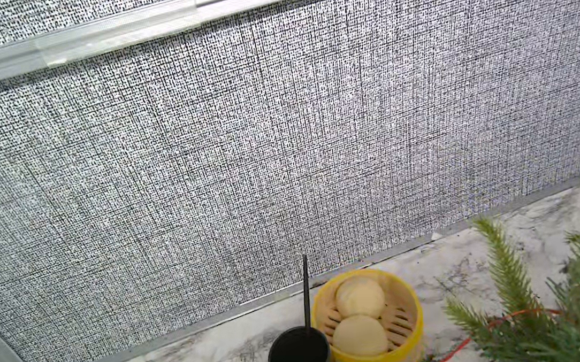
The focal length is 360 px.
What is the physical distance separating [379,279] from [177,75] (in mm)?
414

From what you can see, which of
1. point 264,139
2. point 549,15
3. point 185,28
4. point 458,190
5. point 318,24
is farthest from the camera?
point 458,190

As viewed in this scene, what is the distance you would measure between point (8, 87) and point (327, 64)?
429mm

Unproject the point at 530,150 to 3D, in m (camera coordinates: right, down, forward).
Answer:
(0.469, -0.053, 0.720)

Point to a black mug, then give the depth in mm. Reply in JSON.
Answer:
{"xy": [297, 354], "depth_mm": 476}

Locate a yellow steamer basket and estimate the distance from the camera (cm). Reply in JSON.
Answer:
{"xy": [401, 354], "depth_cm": 45.8}

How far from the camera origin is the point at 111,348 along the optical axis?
2.029ft

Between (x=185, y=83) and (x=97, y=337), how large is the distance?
1.521 ft

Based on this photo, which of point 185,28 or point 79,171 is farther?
point 79,171

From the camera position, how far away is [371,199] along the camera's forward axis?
2.212 feet

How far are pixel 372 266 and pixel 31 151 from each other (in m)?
0.573

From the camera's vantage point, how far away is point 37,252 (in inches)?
21.60

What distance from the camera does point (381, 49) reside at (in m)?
0.567

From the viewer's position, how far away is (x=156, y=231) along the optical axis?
0.585 m

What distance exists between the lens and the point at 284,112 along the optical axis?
22.21 inches

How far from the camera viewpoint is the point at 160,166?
0.544 meters

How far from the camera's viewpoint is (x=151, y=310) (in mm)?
639

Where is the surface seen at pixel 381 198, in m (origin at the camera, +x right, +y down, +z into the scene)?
(0.172, 0.033, 0.679)

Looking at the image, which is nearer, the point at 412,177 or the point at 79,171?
the point at 79,171
